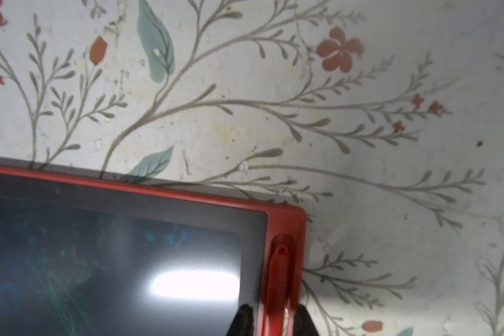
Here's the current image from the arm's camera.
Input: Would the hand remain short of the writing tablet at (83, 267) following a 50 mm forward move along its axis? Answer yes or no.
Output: No.
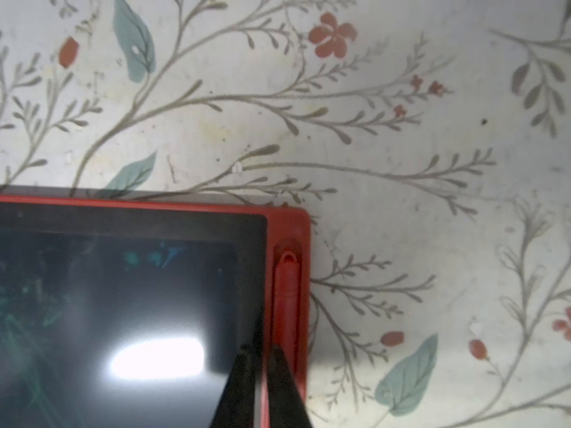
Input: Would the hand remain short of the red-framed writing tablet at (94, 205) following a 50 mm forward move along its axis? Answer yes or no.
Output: No.
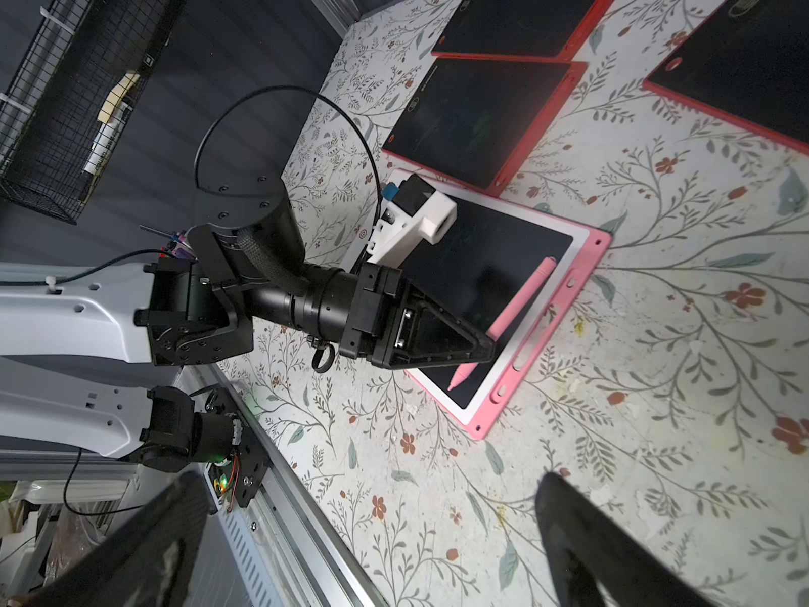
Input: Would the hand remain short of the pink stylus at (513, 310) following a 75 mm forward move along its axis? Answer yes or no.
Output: Yes.
